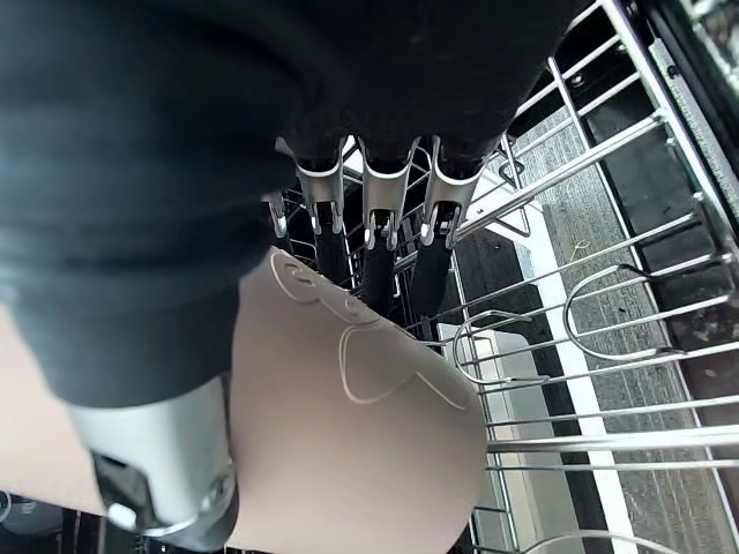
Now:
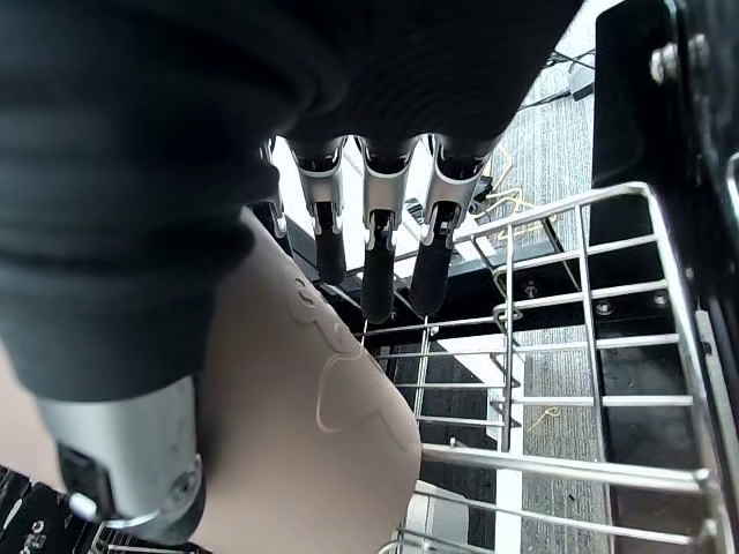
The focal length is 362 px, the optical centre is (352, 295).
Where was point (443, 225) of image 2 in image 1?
on the gripper
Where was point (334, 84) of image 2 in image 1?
on the gripper
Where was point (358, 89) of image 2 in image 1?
on the gripper
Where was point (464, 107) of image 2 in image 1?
on the gripper
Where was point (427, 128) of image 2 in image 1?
on the gripper
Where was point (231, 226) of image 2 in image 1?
on the gripper
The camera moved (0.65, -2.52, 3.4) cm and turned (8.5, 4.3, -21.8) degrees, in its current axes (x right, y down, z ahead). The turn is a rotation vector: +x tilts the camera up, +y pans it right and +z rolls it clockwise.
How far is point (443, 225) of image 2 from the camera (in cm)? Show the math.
In image 1: it moves with the camera, so can't triangulate
Depth by eye: about 13.5 cm
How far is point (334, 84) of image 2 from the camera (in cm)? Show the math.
In image 1: it moves with the camera, so can't triangulate
Depth by eye: about 6.1 cm
